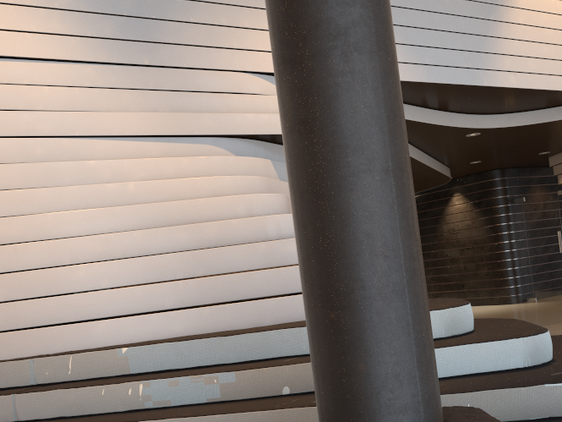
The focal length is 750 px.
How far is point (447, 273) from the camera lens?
621 inches

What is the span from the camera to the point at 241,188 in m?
5.58

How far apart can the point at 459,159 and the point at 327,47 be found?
1066cm

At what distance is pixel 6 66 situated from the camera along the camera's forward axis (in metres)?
5.18

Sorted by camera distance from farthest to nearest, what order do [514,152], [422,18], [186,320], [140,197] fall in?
[514,152], [422,18], [140,197], [186,320]

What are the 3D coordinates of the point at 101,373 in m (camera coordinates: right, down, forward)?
(-1.05, 0.96, 4.40)

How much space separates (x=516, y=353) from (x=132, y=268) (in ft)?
7.90

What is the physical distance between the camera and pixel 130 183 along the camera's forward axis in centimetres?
524

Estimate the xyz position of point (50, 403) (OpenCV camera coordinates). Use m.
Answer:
(-1.32, 1.10, 4.27)

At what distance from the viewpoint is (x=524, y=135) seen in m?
10.5

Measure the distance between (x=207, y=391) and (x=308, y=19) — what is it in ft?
8.23

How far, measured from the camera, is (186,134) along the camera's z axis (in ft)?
18.8

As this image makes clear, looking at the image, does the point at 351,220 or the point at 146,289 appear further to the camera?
the point at 146,289

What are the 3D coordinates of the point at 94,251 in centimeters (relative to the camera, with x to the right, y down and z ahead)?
(-120, 26, 486)

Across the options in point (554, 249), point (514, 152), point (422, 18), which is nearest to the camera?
point (422, 18)

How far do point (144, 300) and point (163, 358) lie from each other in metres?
0.50

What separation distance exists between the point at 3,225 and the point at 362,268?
3.41 meters

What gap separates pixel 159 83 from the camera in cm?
576

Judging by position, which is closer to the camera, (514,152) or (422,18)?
(422,18)

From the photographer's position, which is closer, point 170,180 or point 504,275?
point 170,180

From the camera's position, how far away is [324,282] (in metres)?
2.11

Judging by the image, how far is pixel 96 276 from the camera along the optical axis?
475 cm

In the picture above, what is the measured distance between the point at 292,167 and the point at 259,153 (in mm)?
4072
